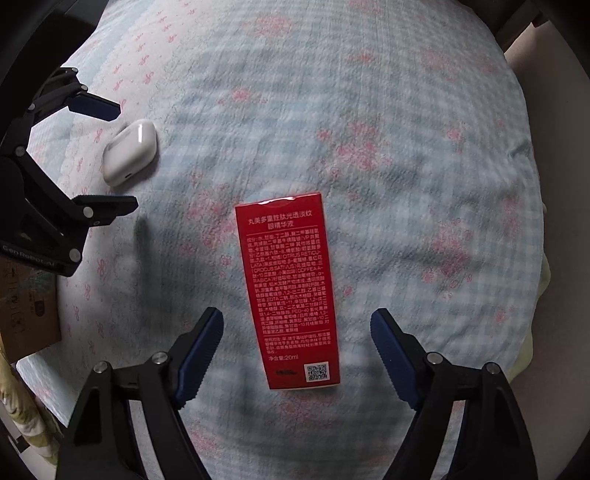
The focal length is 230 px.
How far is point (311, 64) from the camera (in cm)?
13.2
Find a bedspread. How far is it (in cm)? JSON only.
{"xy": [392, 109], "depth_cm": 13.5}
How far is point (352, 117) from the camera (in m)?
0.135
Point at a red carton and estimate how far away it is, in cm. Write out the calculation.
Location: (283, 244)
Edge pixels: (249, 299), (331, 288)
Apparent size = √((331 - 249)² + (299 - 288)²) = 83 px
True size ≈ 3.9 cm
Depth = focal length · true size / apparent size = 230 · 3.9 / 83 = 10.8 cm
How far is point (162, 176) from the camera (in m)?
0.134
